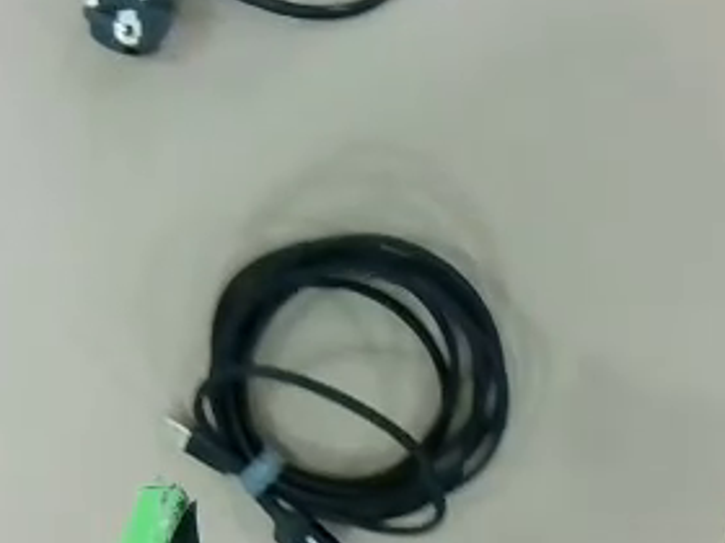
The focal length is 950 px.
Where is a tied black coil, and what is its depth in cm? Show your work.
Pixel: (389, 275)
Opposite edges: (210, 357), (506, 403)
Span in pixels = sqrt((506 - 210)^2 + (403 - 357)^2) = 300 px
Real span ≈ 12.0 cm
Depth = focal length * real span / span in pixels = 950 * 12.0 / 300 = 38.0 cm
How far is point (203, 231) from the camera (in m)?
0.39
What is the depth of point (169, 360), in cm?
38.9
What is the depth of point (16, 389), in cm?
38.4
